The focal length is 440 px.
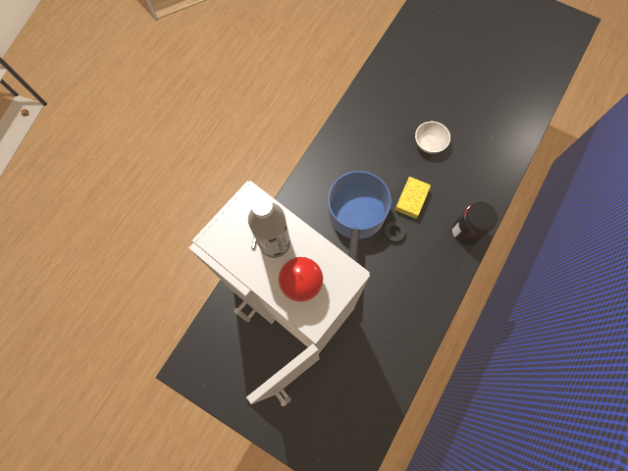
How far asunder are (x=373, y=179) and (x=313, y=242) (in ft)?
1.614

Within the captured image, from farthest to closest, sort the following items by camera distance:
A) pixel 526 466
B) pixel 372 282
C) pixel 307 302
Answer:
pixel 372 282 → pixel 526 466 → pixel 307 302

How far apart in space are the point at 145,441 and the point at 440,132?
167.6cm

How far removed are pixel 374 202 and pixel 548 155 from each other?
4.603 ft

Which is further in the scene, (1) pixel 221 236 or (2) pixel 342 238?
(2) pixel 342 238

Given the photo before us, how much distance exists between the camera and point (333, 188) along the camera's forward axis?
4.026 feet

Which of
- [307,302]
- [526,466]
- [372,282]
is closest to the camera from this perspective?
[307,302]

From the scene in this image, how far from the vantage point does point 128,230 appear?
213.4cm

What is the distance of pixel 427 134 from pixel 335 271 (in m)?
0.745

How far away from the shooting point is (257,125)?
2.300 m

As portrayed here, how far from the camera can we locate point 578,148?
6.256 ft

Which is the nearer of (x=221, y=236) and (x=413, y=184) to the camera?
(x=221, y=236)

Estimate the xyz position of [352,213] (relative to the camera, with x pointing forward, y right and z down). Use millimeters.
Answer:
(1279, 112, -64)

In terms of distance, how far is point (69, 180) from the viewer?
2.220m

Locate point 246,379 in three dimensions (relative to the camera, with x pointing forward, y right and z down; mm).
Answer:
(1148, -175, 374)

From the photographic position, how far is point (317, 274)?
724 mm

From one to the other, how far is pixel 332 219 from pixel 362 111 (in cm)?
39.4

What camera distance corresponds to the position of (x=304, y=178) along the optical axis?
51.97 inches

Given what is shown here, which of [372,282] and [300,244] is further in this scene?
[372,282]

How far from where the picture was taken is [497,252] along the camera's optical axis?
2074 millimetres

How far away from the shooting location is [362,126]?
1371mm

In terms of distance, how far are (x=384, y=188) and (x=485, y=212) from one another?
0.270 meters

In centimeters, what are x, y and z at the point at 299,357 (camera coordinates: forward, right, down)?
(74.2, -2.4, 20.5)
